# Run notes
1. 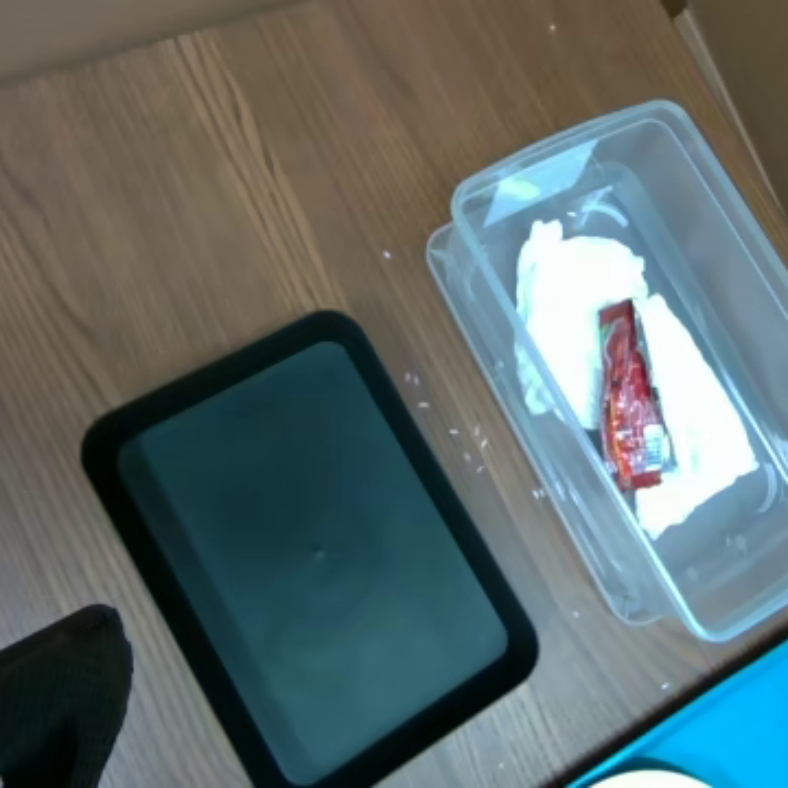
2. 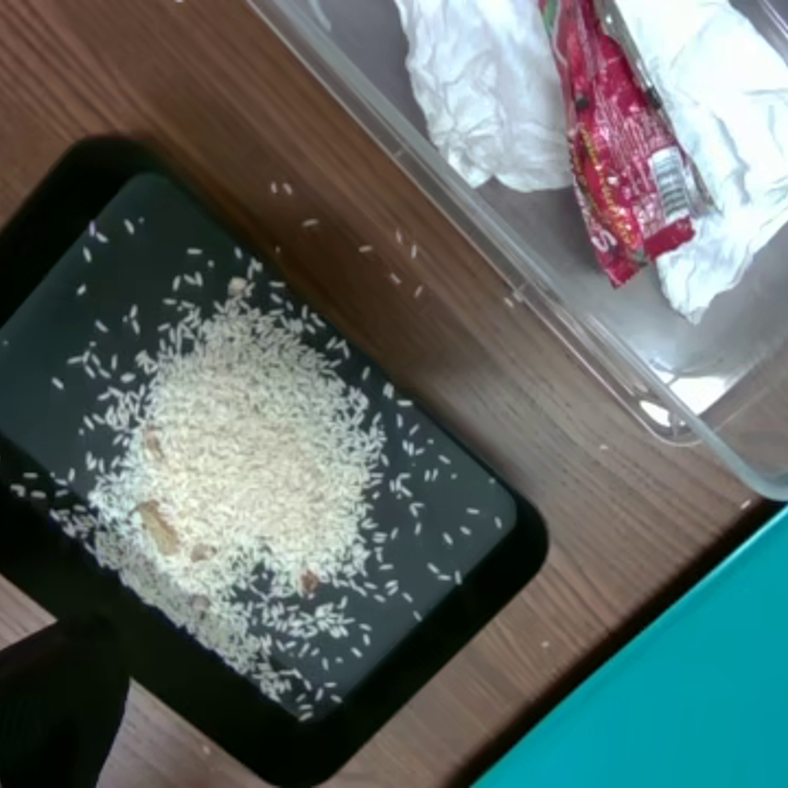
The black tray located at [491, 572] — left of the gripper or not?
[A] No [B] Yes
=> [A] No
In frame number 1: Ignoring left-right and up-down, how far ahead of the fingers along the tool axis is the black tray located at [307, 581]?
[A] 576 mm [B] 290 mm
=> [B] 290 mm
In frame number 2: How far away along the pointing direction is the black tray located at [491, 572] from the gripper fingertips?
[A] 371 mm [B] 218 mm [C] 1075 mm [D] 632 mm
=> [B] 218 mm
